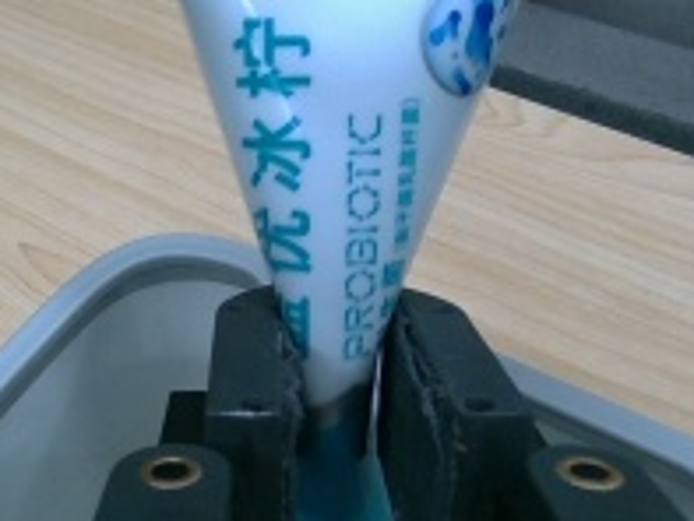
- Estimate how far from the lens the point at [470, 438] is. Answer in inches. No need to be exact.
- around 3 in
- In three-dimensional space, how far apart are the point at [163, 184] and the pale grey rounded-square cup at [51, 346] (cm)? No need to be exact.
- around 19 cm
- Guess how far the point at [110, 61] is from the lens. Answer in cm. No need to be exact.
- around 36 cm
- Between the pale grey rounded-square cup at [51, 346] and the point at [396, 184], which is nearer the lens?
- the point at [396, 184]
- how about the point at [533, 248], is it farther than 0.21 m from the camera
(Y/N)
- Y
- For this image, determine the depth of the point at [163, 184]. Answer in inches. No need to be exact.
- around 12 in
